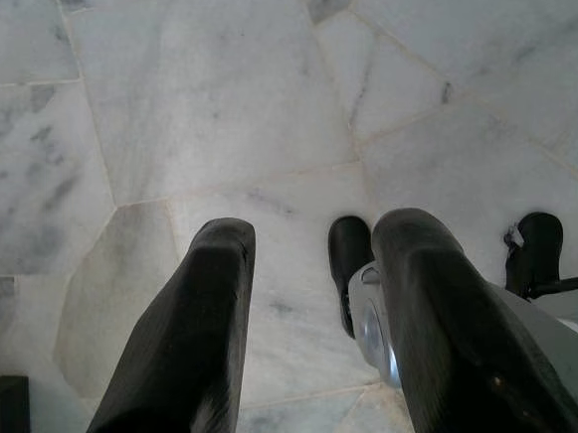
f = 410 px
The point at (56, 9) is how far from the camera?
Roughly 63.7 centimeters.

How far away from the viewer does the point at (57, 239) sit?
Roughly 66.3 centimeters.

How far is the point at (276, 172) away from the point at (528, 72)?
Roughly 41.3 centimeters.

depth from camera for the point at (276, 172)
Roughly 63.8 centimeters.

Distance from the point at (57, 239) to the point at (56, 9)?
Roughly 36.9 centimeters.

